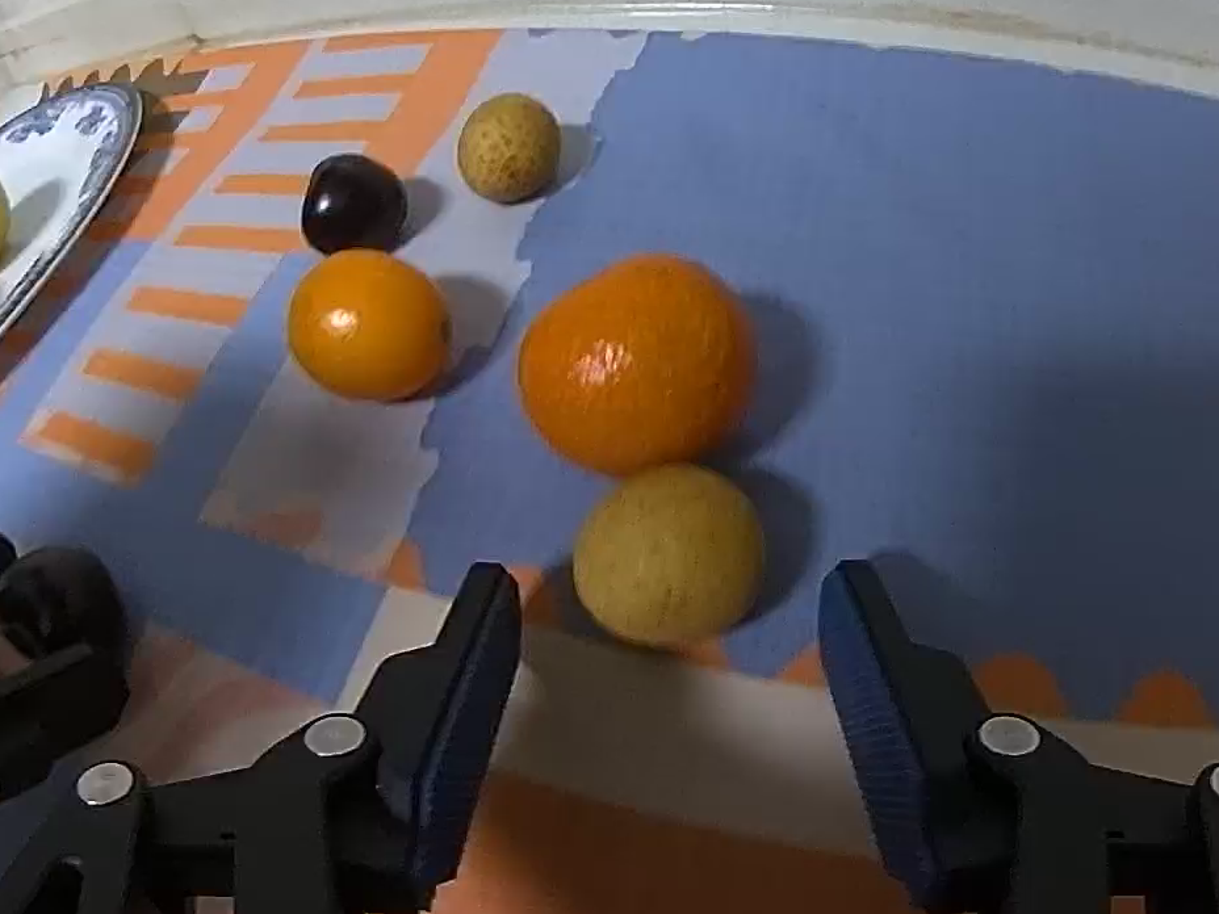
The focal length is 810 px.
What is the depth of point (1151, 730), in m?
0.104
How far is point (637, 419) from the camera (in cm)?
12.4
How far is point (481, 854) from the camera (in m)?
0.107
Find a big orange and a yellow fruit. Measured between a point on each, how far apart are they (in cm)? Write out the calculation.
Big orange: pixel (635, 361), depth ≈ 12.3 cm
Yellow fruit: pixel (667, 552), depth ≈ 11.2 cm
Difference across the image ≈ 2.7 cm
Depth difference = 12.3 − 11.2 = 1.1 cm
Total distance = √(difference across the image² + depth difference²) = √(2.7² + 1.1²) = 2.9 cm
